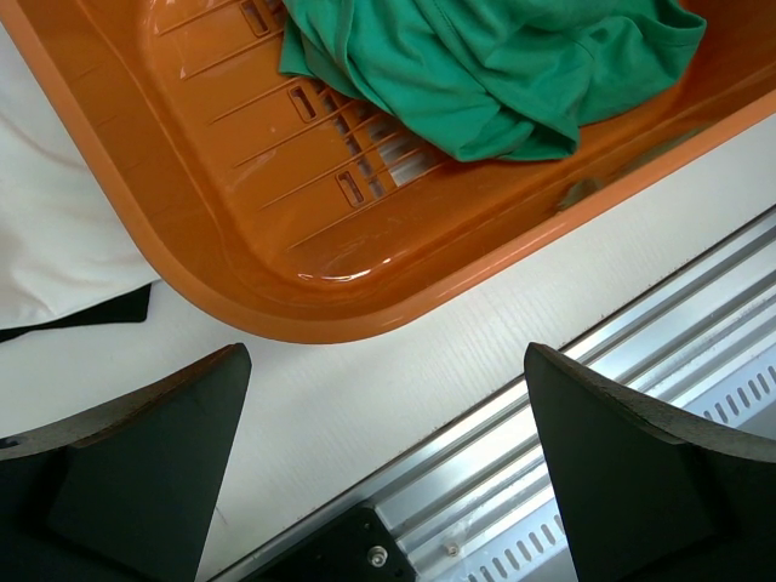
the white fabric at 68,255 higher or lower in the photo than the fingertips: Higher.
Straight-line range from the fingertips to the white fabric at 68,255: 0.244m.
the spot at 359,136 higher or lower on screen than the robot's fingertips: Higher.
